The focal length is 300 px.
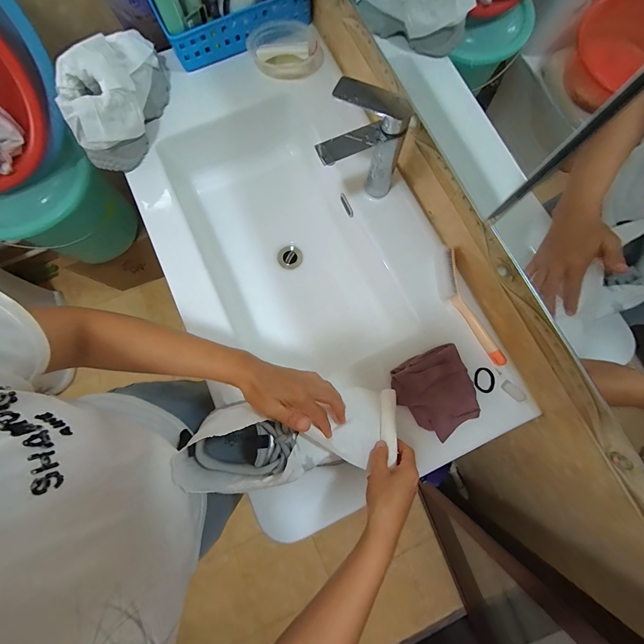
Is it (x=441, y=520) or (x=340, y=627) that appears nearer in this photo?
(x=340, y=627)

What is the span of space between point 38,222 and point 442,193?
90.9 cm

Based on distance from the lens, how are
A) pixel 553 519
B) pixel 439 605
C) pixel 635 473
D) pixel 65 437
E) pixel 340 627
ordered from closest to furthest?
1. pixel 65 437
2. pixel 340 627
3. pixel 635 473
4. pixel 553 519
5. pixel 439 605

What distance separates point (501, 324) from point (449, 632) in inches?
55.17

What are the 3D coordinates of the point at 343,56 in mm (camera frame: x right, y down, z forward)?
(44, -560, 629)

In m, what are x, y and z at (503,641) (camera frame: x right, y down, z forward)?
(0.709, 1.248, 1.164)

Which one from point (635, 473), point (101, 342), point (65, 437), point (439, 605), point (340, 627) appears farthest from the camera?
point (439, 605)

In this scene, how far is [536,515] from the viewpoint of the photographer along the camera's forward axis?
0.69 m

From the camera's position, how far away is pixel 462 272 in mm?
546

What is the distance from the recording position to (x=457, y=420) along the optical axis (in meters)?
0.50

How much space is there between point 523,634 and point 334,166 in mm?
1841

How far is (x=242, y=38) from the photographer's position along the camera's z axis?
2.050ft

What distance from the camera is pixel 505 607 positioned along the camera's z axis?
121.1 cm

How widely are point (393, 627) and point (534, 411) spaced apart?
122.3 centimetres

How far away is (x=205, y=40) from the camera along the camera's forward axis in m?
0.61

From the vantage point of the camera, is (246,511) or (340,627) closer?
(340,627)

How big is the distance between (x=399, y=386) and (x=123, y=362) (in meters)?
0.41

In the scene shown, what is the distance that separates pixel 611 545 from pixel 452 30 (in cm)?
100.1

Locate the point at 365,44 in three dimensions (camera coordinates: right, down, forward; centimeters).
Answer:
(7.8, -50.1, 53.8)

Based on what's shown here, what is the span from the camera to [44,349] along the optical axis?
28.3cm

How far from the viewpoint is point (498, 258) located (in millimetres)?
450

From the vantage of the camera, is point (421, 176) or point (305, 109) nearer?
point (421, 176)

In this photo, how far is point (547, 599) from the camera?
1.586 ft
